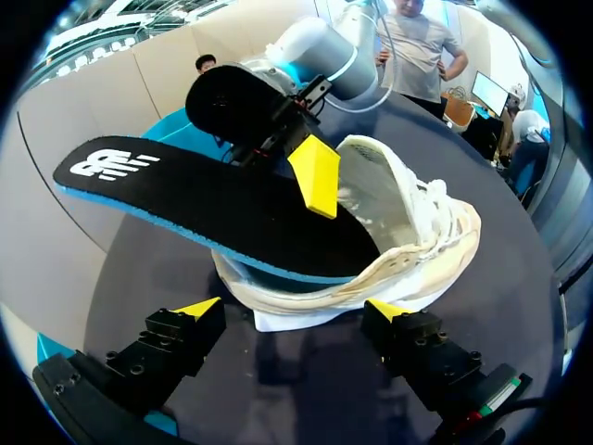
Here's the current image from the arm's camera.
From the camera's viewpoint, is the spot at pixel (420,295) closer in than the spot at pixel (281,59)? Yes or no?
yes
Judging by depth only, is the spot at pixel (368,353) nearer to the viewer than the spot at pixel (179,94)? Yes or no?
yes
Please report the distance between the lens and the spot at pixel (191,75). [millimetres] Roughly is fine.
1560 mm
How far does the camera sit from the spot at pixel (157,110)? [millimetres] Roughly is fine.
1554 mm
